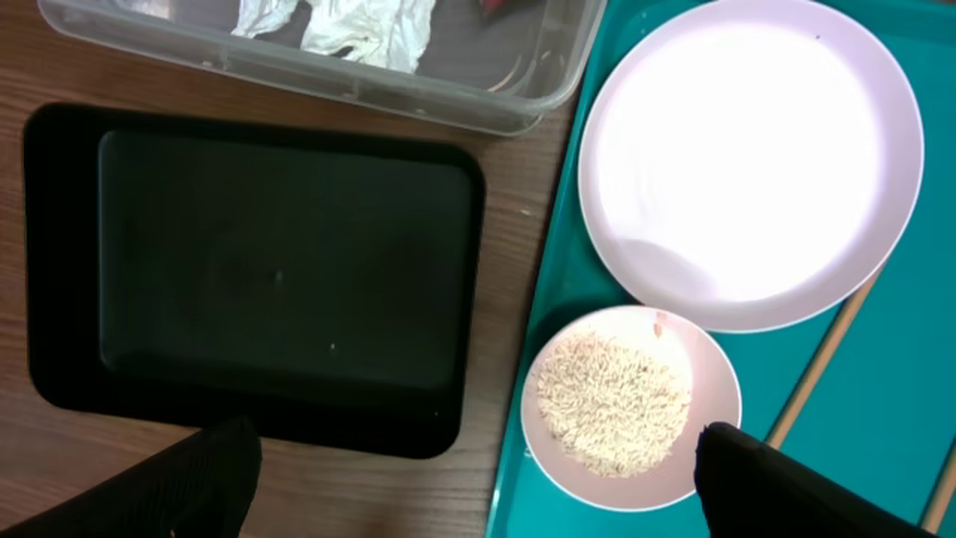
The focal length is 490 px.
Prompt: If the rice and the white tissue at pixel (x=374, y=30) traded places, would the rice then be on the left or right of the white tissue in the photo?
Response: left

Prompt: Setting something down next to the white tissue but not between the white tissue and the rice, which side of the white tissue should it go, right or left?
Response: left

Prompt: Suppose the image is mirrored across its horizontal midline. Is the black tray at pixel (x=254, y=251) then left or right of centre?
Response: left

